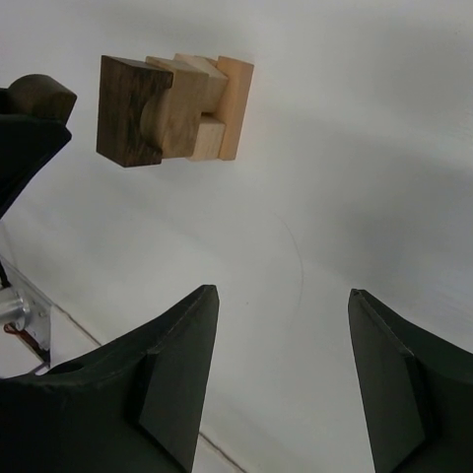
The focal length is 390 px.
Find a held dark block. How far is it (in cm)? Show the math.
Pixel: (44, 96)
Edge pixels: (7, 87), (74, 105)
Size in the image = √((74 - 7)² + (105 - 87)²) = 69 px
Actual size ≈ 3.7 cm
Depth = focal length · actual size / size in the image = 390 · 3.7 / 69 = 20.9 cm
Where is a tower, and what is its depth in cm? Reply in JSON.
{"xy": [176, 106], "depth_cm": 25.1}
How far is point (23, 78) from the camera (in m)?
0.20
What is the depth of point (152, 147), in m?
0.25
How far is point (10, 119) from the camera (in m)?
0.17
